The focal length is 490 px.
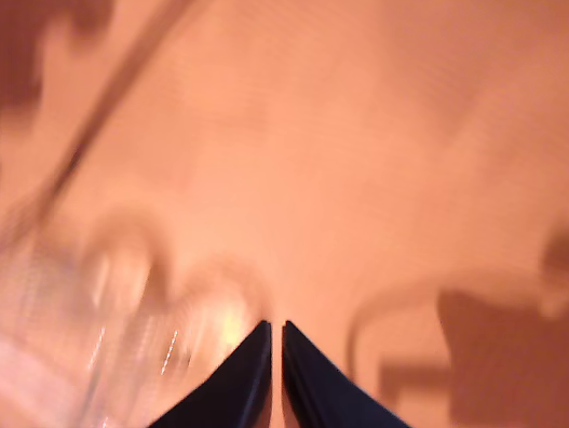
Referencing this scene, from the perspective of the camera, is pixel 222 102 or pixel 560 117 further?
pixel 222 102

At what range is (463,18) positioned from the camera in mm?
304

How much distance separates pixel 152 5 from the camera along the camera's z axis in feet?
1.113

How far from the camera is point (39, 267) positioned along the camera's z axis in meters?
0.320

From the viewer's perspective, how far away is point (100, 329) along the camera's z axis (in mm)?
305

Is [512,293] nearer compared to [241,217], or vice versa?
[512,293]

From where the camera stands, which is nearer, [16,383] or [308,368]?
[308,368]

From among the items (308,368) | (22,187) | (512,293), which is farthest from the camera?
(22,187)

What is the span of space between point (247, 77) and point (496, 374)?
0.228 metres

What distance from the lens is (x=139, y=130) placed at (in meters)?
0.326

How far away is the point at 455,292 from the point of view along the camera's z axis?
0.911ft

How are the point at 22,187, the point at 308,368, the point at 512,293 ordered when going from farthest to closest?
1. the point at 22,187
2. the point at 512,293
3. the point at 308,368

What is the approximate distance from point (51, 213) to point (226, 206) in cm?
12.1

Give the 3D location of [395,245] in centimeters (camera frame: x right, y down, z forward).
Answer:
(6.5, 1.9, 28.7)

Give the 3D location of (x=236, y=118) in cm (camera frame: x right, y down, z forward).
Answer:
(-3.1, -6.1, 31.6)

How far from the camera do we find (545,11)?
29.6cm

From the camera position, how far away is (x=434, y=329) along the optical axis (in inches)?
10.86

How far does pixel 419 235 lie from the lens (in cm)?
28.7

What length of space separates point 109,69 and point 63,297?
15.7cm

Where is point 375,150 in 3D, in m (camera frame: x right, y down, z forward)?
(0.054, -0.038, 0.299)

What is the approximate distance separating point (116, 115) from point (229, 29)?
0.095m

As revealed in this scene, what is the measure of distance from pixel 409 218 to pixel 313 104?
92mm

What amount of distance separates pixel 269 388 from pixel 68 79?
0.301 meters
